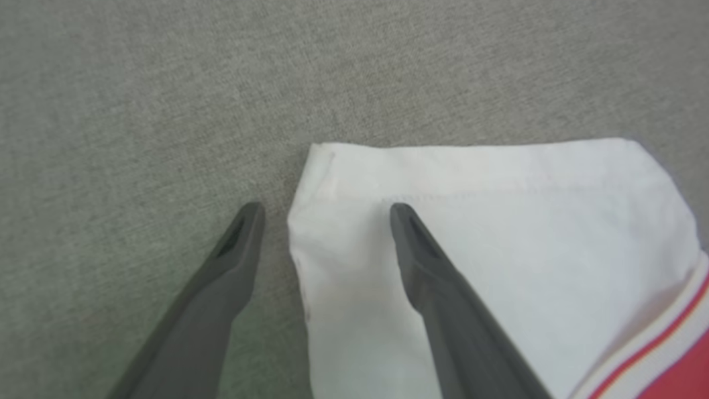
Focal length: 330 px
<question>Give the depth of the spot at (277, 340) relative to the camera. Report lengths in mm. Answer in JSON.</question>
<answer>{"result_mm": 99}</answer>
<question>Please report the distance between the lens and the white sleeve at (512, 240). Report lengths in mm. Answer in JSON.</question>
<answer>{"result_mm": 112}</answer>
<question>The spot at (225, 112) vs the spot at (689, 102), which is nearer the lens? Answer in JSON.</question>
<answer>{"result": "spot at (225, 112)"}</answer>
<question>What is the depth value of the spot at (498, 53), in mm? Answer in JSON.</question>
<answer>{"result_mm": 122}</answer>
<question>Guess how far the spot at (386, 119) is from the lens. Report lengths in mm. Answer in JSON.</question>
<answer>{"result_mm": 112}</answer>
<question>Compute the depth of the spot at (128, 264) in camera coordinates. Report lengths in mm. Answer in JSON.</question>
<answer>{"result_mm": 95}</answer>
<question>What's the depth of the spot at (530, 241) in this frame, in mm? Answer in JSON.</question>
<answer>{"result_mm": 112}</answer>
